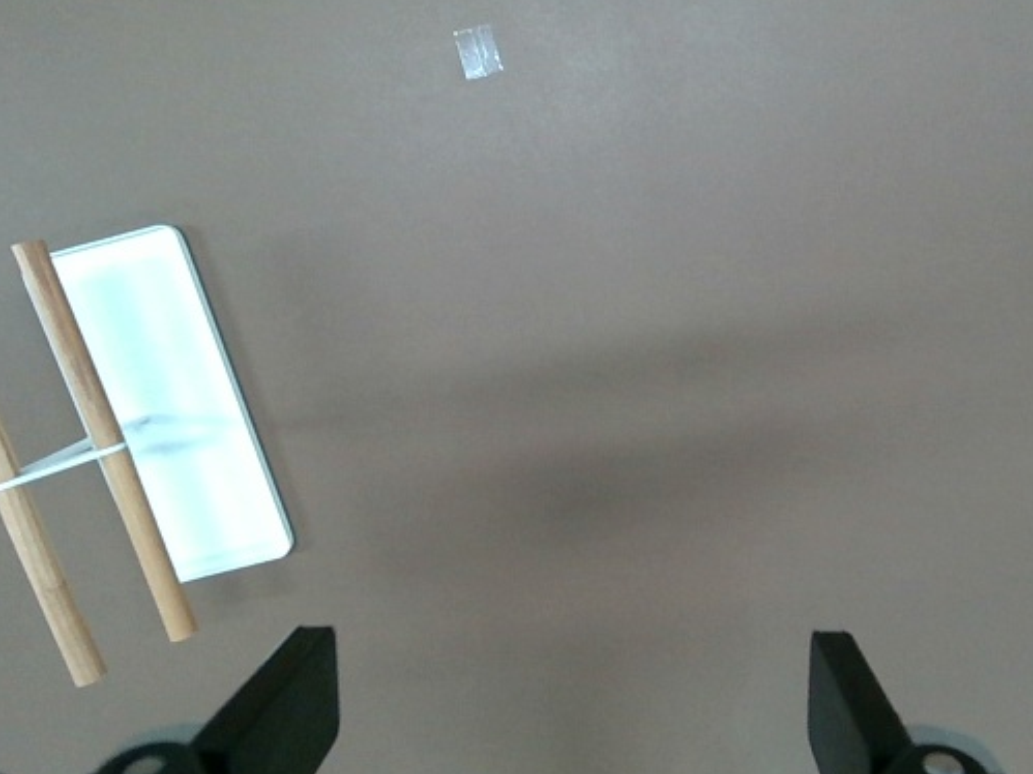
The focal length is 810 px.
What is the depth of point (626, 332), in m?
0.55
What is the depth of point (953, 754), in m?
0.11
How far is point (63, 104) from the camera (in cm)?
50.9
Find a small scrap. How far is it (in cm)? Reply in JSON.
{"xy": [477, 52], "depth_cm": 50.9}
